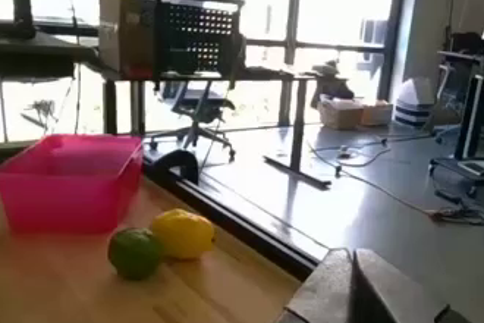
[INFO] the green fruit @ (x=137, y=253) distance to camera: 43 cm.
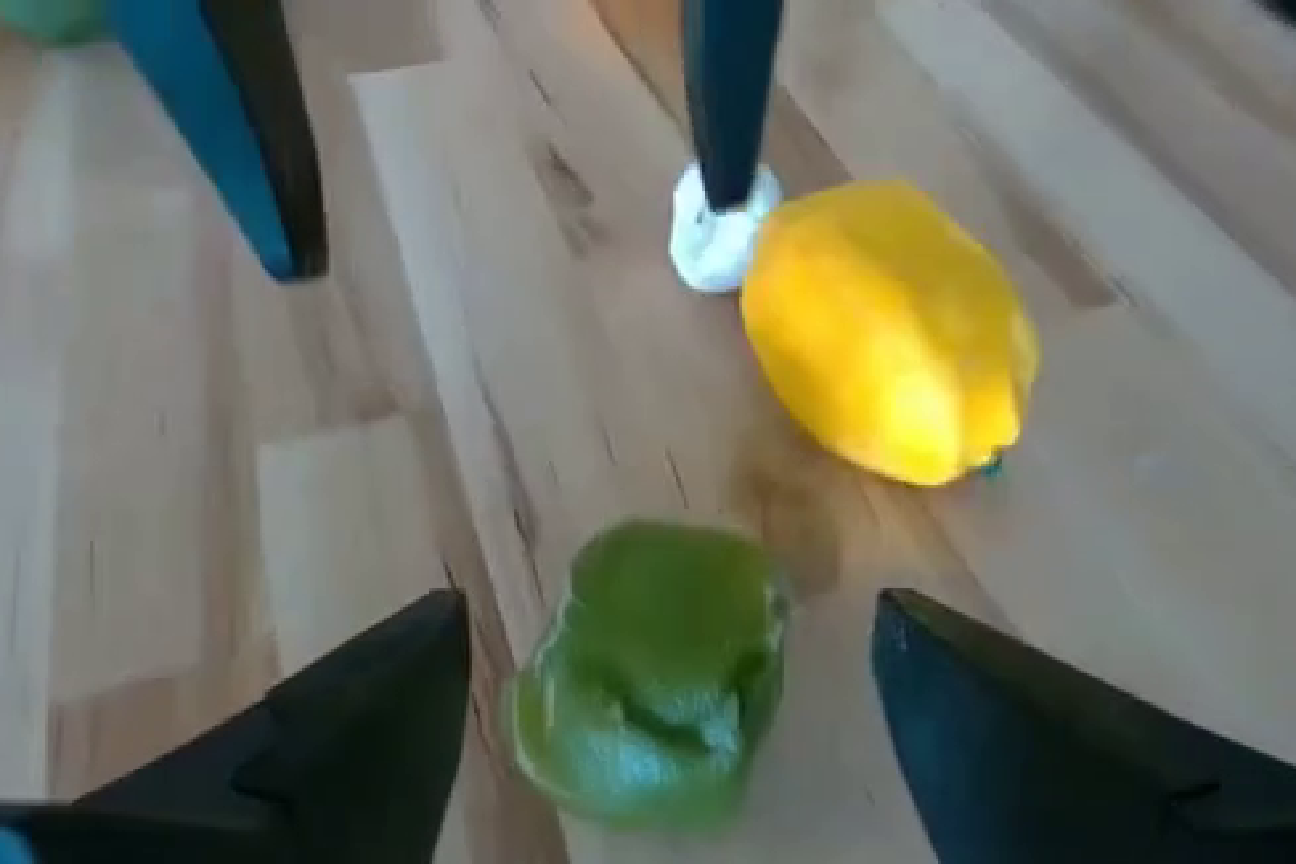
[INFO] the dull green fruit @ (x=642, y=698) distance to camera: 12 cm.
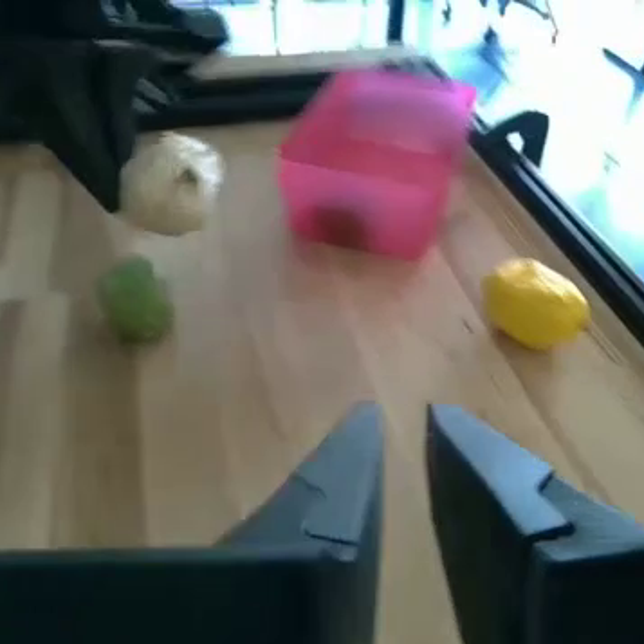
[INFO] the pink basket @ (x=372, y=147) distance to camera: 54 cm.
